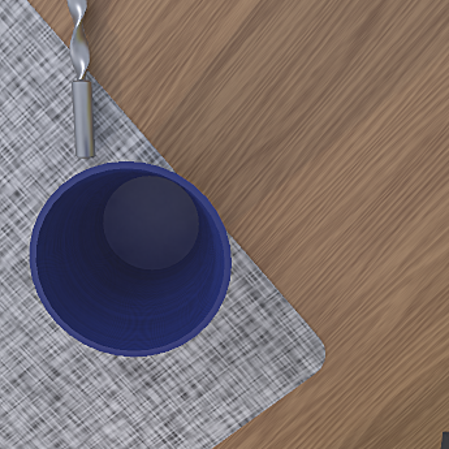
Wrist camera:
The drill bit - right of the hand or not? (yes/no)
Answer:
no
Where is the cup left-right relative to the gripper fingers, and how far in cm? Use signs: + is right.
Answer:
-4.2
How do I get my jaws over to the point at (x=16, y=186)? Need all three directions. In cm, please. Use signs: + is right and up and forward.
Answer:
(-10.9, 2.0, 18.4)
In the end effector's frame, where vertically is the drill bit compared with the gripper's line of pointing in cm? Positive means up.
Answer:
8.5
